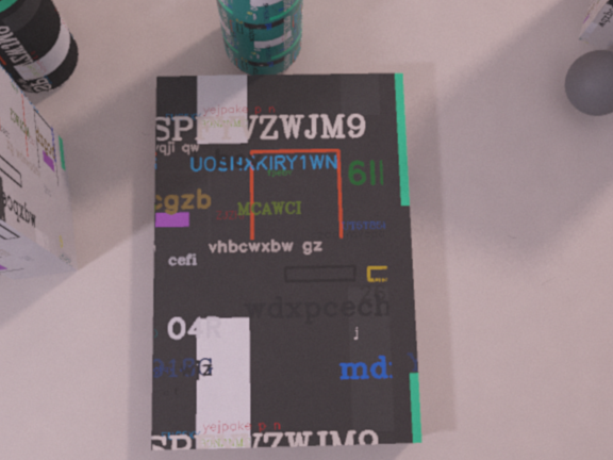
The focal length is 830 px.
[request] How far away does the ball @ (598, 82) sit from the point where this was shot?
[reply] ~52.6 centimeters
[request] Along the viewing direction, how far away is the book @ (282, 263)?
[reply] ~51.8 centimeters
[request] From the camera's point of view, which is nearer: point (5, 97) or point (305, 276)?
[reply] Point (5, 97)
[request] The ball @ (598, 82) and the book @ (282, 263): distance?
[reply] ~23.1 centimeters
[request] Could you estimate how far point (329, 36) is from the camera?
[reply] ~57.2 centimeters
